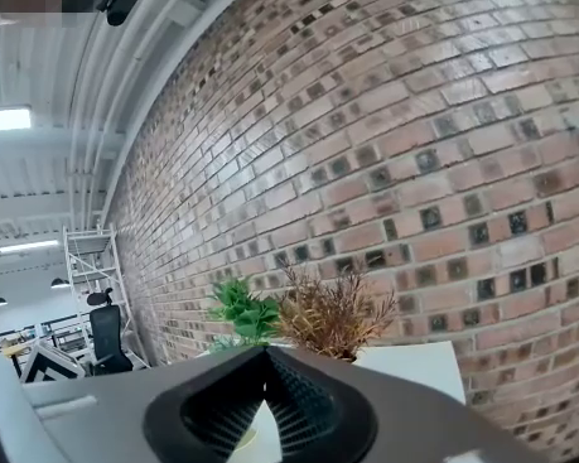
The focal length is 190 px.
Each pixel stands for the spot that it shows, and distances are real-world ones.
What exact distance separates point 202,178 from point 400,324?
34.08 inches

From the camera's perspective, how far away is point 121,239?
1.64m

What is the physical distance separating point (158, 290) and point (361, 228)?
135.3 centimetres

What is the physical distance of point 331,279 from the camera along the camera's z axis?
499 mm

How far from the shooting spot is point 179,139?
864mm

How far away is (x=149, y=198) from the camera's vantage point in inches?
43.54

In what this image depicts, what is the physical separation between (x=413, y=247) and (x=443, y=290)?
0.12 metres

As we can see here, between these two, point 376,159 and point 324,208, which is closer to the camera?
point 376,159

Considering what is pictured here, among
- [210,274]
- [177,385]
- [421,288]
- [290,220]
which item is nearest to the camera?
[177,385]

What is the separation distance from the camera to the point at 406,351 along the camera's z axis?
37.1 cm

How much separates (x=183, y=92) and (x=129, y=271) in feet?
5.76

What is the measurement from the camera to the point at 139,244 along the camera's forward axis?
4.209 ft

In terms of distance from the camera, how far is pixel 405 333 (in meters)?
0.40

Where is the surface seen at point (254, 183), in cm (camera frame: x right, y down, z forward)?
(-11.3, -15.9, 61.8)

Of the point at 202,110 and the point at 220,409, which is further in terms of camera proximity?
the point at 202,110

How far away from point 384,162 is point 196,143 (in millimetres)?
770

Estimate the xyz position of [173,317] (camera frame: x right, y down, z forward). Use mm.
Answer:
(-753, 551, 1035)

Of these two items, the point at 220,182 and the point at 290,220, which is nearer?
the point at 290,220

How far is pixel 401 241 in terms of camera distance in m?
0.41

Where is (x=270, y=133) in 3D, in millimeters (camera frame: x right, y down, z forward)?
(-54, -310, 576)

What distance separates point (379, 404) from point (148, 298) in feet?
5.87

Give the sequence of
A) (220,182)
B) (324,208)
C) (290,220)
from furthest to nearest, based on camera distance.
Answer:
(220,182)
(290,220)
(324,208)

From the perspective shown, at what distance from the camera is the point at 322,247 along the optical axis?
0.51 m
